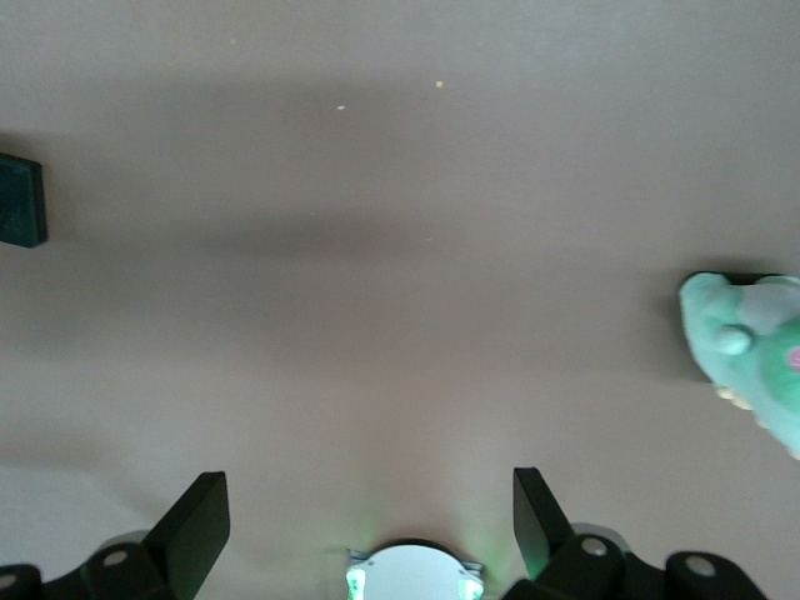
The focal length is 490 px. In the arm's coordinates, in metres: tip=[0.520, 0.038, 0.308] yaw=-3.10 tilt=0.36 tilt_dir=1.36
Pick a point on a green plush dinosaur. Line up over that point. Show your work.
Green plush dinosaur: pixel (743, 328)
Spot straight below the gripper: (417, 214)
Error right in the image ~ 0.263 m
Error up in the image ~ -0.067 m
Image right, in the arm's axes = (cos(yaw), sin(yaw)) = (cos(-3.10), sin(-3.10)) = (-0.999, -0.042)
Image up, in the arm's axes = (-sin(yaw), cos(yaw)) = (0.042, -0.999)
Move = error right * image right + error up * image up = 0.263 * (-0.999, -0.042) + (-0.067) * (0.042, -0.999) = (-0.266, 0.056) m
Target = tip + move = (0.520, 0.038) + (-0.266, 0.056) = (0.254, 0.094) m
Distance to move = sqrt((-0.266)**2 + 0.056**2) = 0.272 m
Lined up before the move (within 0.02 m)? 0.272 >= 0.02, so no
